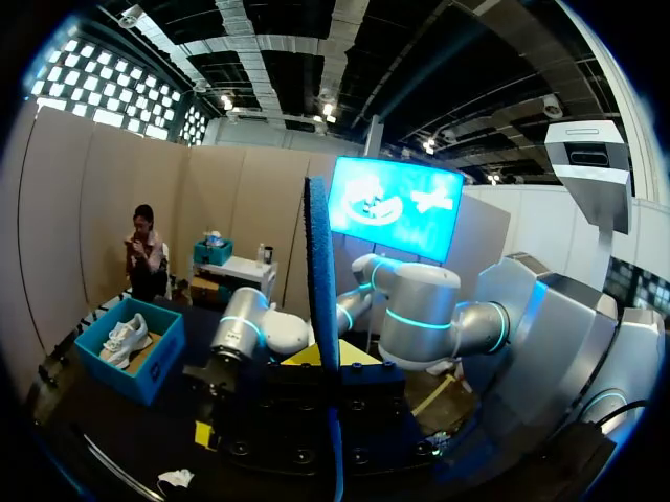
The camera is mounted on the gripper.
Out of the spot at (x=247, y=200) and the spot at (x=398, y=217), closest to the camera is the spot at (x=398, y=217).
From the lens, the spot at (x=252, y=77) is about 10.6 feet away.
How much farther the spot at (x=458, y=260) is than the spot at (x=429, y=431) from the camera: 2.9 feet.
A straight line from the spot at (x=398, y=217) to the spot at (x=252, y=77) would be 14.3 feet long.
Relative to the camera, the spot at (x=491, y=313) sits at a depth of 1.2 feet.
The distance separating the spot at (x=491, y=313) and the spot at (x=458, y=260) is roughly 6.5 feet.
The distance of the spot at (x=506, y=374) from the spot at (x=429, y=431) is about 4.7 feet.
